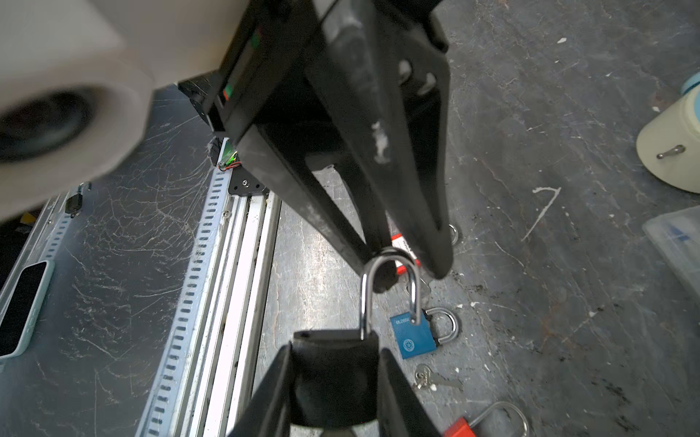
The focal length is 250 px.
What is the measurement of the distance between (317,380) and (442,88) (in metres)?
0.112

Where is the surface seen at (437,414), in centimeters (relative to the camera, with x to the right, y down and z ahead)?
(9.6, 17.0, 22.7)

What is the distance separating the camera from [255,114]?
90 millimetres

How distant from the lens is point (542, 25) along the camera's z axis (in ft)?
1.092

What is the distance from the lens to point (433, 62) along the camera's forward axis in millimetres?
93

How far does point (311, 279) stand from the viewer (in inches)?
12.11

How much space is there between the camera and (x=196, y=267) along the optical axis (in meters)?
0.364

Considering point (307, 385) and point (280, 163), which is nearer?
point (307, 385)

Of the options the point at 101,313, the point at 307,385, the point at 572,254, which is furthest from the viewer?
the point at 101,313

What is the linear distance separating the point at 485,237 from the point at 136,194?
57.1 cm

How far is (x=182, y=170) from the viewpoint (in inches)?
17.64

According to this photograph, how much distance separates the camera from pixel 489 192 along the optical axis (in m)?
0.280

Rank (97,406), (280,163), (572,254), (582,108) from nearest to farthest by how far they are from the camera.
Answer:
(280,163), (572,254), (582,108), (97,406)

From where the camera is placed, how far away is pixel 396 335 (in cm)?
24.7

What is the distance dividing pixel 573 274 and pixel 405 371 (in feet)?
0.594

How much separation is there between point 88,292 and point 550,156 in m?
0.691

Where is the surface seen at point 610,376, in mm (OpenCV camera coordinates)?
(228, 122, 203)

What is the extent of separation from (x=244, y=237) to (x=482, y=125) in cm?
34.9

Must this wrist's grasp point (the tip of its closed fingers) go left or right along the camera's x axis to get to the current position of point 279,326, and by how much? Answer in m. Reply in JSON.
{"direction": "left", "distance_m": 0.065}

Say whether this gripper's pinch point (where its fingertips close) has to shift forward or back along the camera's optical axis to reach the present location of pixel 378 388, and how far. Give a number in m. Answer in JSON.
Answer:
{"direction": "back", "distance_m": 0.024}

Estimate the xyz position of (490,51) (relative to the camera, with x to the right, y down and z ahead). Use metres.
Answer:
(0.219, -0.218, 0.343)

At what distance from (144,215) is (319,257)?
34.3cm

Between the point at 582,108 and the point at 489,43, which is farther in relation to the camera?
the point at 489,43

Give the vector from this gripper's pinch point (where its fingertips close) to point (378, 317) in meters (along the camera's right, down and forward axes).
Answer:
(0.050, 0.052, 0.176)

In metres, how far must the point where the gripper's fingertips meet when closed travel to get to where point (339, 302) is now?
0.199

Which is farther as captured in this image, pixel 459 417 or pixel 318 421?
pixel 459 417

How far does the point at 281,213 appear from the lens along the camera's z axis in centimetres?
35.5
